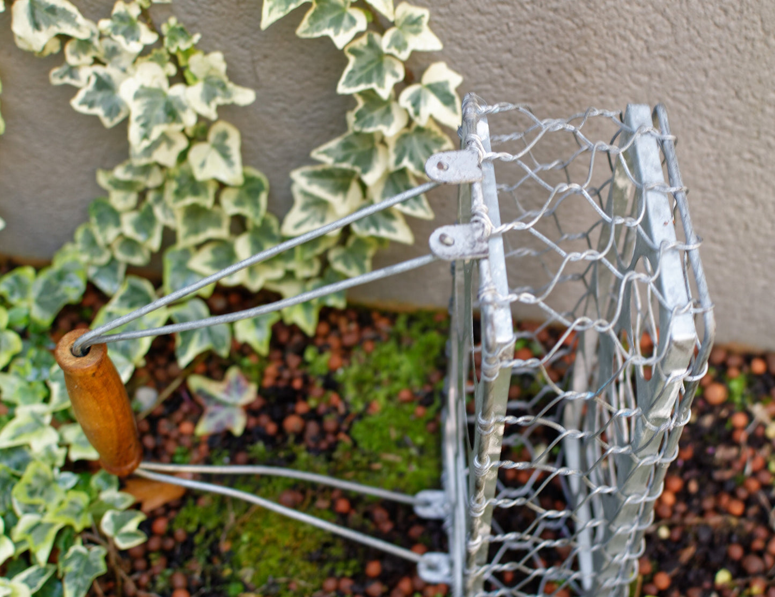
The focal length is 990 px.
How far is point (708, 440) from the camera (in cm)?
81.8
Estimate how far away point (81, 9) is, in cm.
70.9
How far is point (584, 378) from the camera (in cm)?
77.7
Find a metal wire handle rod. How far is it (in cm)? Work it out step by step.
Location: (236, 267)
Edges: (72, 348), (438, 184)
Apparent size = √((438 - 72)² + (348 - 184)²) = 401 px
Physical size ≈ 22.7 cm
Depth = focal length · physical size / apparent size = 990 · 22.7 / 401 = 56.0 cm
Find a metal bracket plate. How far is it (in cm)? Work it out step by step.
Location: (459, 242)
Edges: (428, 243), (487, 242)
Apparent size = √((487 - 428)² + (243 - 242)²) = 59 px
Physical size ≈ 3.1 cm
Depth = focal length · physical size / apparent size = 990 · 3.1 / 59 = 52.0 cm
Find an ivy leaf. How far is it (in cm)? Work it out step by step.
Location: (154, 105)
Edges: (146, 62), (160, 134)
Apparent size = √((160 - 146)² + (134 - 62)²) = 73 px
Physical size ≈ 5.4 cm
Depth = focal length · physical size / apparent size = 990 · 5.4 / 73 = 73.2 cm
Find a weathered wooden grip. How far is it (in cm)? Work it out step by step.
Location: (100, 404)
Edges: (69, 332), (130, 472)
Apparent size = √((130 - 69)² + (472 - 332)²) = 153 px
Physical size ≈ 9.7 cm
Depth = focal length · physical size / apparent size = 990 · 9.7 / 153 = 62.8 cm
